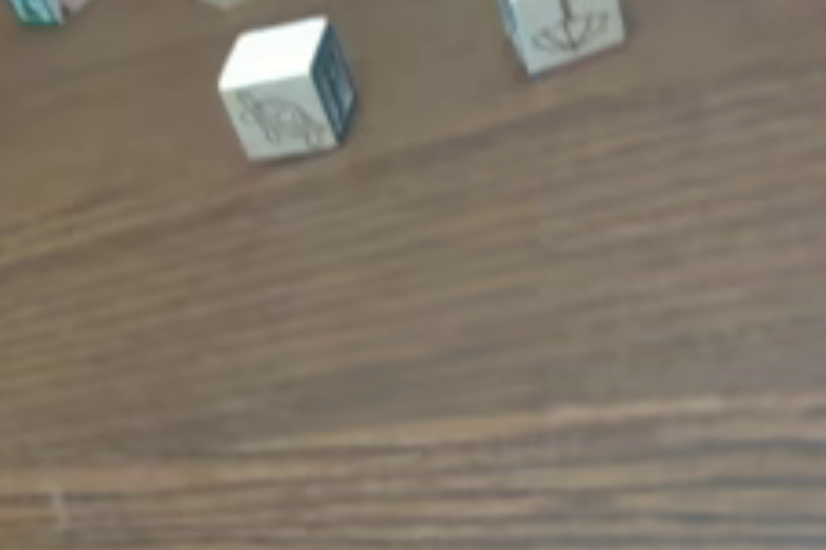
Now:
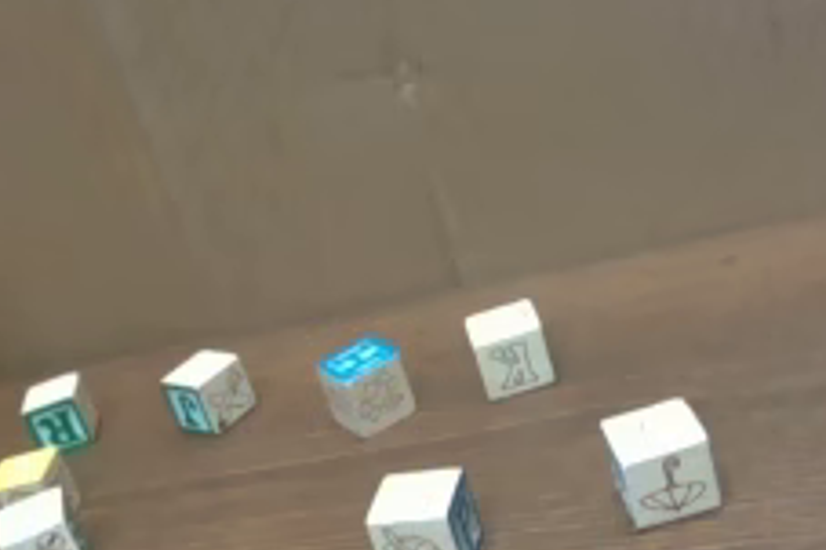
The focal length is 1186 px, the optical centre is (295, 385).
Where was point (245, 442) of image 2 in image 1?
[93, 31]
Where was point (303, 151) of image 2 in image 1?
out of view
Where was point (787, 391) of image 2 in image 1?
out of view
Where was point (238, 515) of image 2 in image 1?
[84, 107]
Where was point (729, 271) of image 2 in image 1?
out of view
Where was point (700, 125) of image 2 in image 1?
out of view
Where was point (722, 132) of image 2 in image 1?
out of view
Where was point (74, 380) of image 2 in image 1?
out of view
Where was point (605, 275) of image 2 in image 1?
out of view
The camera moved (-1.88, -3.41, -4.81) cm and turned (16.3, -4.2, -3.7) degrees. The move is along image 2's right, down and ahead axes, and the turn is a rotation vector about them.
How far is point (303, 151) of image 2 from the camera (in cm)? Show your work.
Match in image 1: out of view, so can't triangulate
Estimated depth ≈ 62.9 cm
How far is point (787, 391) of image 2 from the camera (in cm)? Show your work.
Match in image 1: out of view, so can't triangulate
Estimated depth ≈ 44.8 cm
